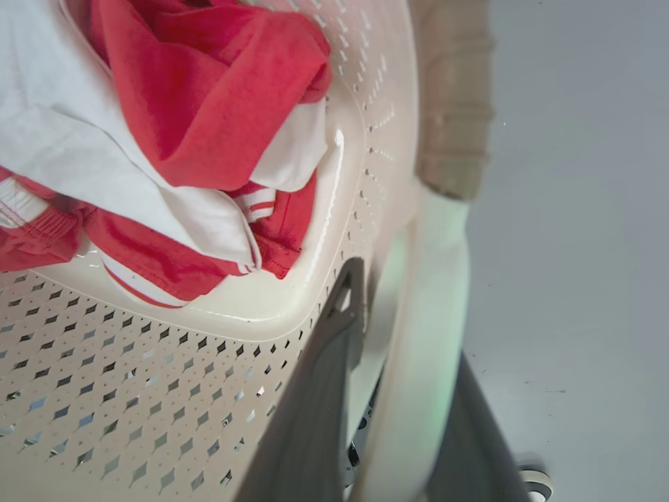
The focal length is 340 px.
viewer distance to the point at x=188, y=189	16.4 cm.
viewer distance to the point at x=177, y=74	14.5 cm.
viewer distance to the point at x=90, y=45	14.6 cm.
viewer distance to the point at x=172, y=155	14.1 cm.
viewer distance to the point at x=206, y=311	23.4 cm.
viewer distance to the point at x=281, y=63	13.7 cm.
